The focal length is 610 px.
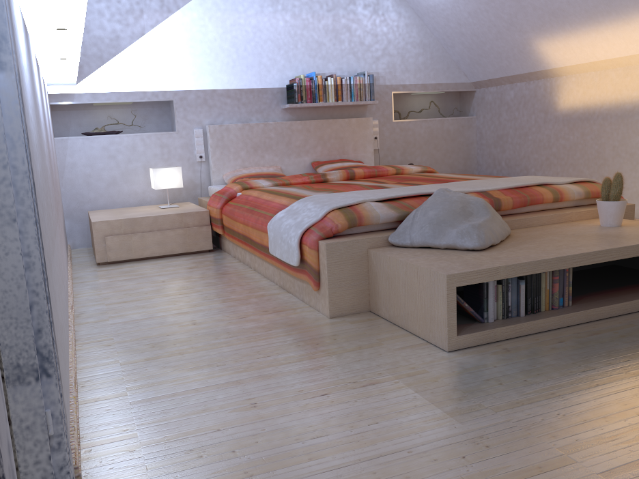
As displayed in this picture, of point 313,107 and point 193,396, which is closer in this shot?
point 193,396

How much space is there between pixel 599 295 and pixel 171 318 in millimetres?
2008

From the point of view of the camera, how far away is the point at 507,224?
3.15m

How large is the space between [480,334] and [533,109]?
4024 millimetres

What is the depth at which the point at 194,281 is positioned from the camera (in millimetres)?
3728

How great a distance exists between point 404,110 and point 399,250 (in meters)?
4.09

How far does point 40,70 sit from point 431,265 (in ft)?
8.38

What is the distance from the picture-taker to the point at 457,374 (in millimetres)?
2109

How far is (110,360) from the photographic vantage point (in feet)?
7.93

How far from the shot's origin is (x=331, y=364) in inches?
89.1

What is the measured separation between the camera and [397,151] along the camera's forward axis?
6.27 m

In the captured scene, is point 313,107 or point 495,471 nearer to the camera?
point 495,471

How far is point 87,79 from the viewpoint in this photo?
5052 mm

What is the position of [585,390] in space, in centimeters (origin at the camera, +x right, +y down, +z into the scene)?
(84, 48, 193)

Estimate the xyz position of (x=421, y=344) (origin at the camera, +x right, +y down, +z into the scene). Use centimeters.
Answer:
(41, 42, 241)

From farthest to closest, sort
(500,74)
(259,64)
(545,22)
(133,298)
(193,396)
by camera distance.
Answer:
(500,74) → (259,64) → (545,22) → (133,298) → (193,396)

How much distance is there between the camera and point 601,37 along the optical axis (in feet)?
15.5

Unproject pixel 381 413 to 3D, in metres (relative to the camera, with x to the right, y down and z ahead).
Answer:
(0.19, 0.53, 1.84)

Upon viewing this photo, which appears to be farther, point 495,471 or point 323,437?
point 323,437

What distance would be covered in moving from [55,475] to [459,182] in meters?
2.93

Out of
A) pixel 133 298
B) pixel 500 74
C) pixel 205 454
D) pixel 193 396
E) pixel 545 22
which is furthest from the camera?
pixel 500 74

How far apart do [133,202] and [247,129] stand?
3.98 ft

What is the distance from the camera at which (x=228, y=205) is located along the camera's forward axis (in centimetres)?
437
